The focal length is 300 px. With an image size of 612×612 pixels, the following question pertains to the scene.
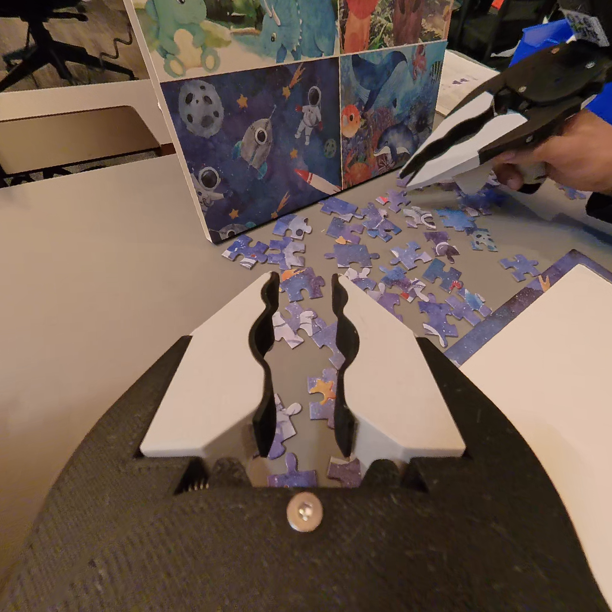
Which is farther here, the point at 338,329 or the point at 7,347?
the point at 7,347

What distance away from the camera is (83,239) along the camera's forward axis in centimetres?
24.3

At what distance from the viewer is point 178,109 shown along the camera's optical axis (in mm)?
194

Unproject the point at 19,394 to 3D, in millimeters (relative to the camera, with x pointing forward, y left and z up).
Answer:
(175, 163, -51)

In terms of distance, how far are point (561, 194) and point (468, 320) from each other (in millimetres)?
272

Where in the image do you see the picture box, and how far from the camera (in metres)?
(281, 103), 0.235 metres

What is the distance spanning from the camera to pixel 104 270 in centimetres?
22.9

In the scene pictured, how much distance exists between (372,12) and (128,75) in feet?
7.434

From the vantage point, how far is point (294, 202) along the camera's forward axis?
0.285 metres

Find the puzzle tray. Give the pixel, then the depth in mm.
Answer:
(572, 356), 234 mm

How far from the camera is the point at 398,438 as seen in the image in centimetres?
6.5

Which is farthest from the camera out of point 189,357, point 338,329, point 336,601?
point 338,329

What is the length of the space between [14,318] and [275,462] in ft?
0.633

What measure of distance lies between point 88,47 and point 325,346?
9.392 feet

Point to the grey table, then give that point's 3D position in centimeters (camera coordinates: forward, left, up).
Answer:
(68,258), at (23.1, 17.9, 3.5)

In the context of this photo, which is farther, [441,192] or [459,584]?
[441,192]

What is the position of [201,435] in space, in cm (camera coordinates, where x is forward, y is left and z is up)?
(6.6, 2.3, -2.9)

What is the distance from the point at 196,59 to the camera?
0.188 metres

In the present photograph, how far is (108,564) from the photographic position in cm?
4.4

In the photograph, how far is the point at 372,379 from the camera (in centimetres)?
7.9
